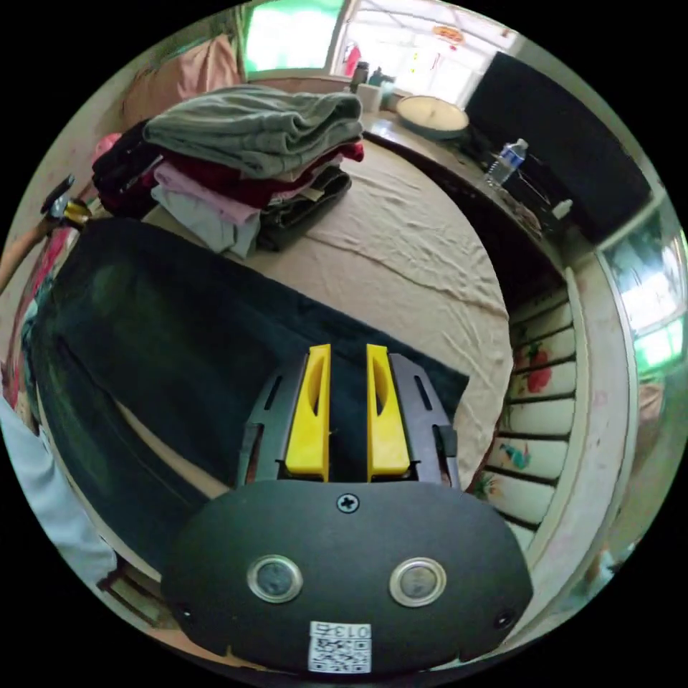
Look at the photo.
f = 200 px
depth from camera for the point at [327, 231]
0.313 m.

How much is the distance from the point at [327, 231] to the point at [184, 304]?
0.258 m.

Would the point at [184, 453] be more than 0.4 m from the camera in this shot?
Nope.

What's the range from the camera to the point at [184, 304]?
0.230 m.

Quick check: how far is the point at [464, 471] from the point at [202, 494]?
0.394 m.

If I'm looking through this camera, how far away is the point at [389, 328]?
0.291 m.

